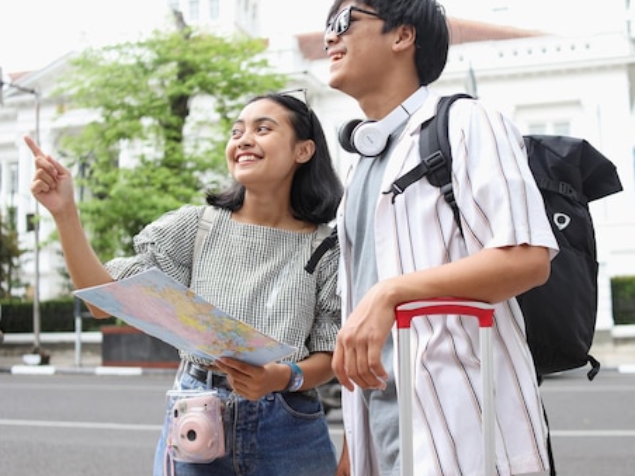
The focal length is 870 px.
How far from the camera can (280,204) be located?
7.72 ft

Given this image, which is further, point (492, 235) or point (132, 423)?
point (132, 423)

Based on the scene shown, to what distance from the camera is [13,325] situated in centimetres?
2546

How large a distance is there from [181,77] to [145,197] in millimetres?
3336

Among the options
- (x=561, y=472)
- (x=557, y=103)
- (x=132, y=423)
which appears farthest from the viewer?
(x=557, y=103)

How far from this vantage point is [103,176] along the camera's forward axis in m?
21.0

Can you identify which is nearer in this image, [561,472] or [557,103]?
[561,472]

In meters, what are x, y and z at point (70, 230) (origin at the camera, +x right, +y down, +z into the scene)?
(-0.60, -0.02, 2.14)

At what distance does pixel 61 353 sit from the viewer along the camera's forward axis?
2512 cm

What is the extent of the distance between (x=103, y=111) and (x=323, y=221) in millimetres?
19933

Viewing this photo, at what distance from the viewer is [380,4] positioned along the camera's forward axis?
1849 mm

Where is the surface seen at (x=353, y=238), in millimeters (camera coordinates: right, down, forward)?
(75, 0, 1821)

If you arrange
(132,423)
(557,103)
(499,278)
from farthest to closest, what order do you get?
(557,103)
(132,423)
(499,278)

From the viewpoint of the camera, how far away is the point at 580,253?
1.67 metres

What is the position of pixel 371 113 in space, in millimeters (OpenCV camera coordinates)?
(117, -270, 1876)

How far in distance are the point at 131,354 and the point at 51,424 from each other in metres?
10.7

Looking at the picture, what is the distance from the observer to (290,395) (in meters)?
2.16

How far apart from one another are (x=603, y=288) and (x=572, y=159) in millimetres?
24044

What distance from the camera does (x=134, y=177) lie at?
20.5 metres

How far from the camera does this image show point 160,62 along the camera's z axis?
69.9ft

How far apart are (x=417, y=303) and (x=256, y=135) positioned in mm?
1003

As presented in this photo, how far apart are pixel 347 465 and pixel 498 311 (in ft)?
1.85
